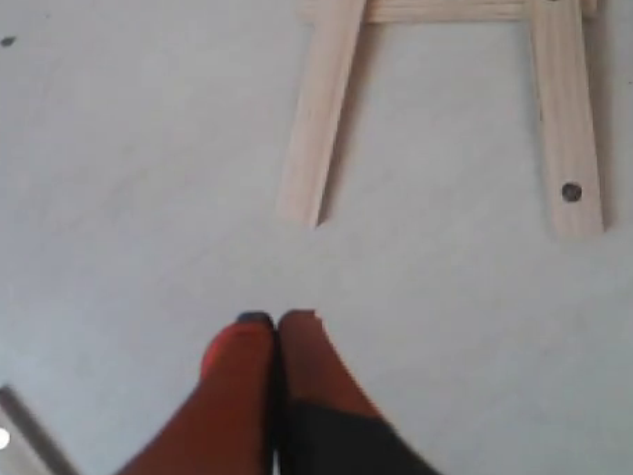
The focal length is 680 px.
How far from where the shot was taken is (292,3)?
0.892 ft

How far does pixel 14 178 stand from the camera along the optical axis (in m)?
0.29

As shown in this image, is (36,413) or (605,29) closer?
(605,29)

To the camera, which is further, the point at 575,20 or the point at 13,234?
the point at 13,234

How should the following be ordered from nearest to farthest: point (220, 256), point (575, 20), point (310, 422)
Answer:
point (310, 422) < point (575, 20) < point (220, 256)

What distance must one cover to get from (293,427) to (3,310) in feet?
0.79

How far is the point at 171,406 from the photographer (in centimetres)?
28.4

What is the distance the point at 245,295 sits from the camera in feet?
0.92

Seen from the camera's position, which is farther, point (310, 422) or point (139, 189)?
point (139, 189)

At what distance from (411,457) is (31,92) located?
26.1 cm

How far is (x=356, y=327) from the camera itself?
27.5cm

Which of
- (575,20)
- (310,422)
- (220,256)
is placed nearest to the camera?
(310,422)

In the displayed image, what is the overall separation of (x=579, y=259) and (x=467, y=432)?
0.08 metres

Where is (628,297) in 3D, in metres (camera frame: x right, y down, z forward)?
(0.114, 0.021, 0.264)

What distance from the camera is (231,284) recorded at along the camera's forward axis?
279mm

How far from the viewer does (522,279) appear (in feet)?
0.88

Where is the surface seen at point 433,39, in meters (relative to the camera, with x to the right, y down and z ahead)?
(0.046, -0.078, 0.266)

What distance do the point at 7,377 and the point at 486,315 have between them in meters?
0.20

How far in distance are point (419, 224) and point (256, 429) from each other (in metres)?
0.20

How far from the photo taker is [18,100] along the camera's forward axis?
0.29m

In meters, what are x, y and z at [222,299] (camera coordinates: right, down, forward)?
(-0.038, 0.025, 0.280)

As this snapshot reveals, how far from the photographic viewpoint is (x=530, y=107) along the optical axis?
0.26 metres

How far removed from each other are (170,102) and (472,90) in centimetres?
12.2
